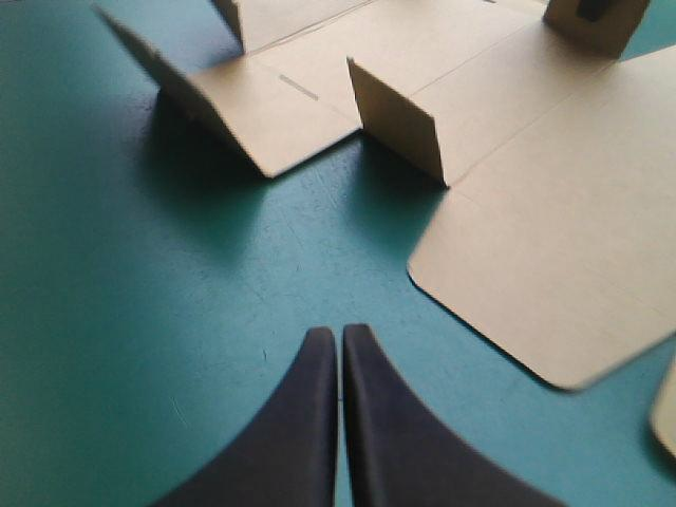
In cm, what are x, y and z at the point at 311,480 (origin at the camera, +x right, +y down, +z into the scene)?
(-0.3, 3.0, 6.3)

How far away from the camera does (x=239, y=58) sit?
1.853 ft

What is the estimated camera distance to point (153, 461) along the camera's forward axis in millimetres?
269

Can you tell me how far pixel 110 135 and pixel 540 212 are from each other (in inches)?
14.47

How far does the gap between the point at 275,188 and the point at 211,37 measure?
273 mm

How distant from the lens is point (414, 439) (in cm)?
7.2

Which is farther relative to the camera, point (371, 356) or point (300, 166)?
point (300, 166)

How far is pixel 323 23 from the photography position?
0.627 metres

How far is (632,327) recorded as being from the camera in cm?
33.6

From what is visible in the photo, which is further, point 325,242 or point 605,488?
point 325,242

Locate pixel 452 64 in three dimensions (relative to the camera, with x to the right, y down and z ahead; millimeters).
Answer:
(128, -176, 567)

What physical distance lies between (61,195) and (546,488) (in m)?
0.379

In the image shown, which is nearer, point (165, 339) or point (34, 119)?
point (165, 339)

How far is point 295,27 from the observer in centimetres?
61.7

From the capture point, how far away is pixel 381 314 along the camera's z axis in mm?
336

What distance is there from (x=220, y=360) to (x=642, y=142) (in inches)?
16.38

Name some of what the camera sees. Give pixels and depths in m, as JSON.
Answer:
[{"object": "box", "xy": [549, 211], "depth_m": 0.409}]

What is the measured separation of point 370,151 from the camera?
45.7 cm
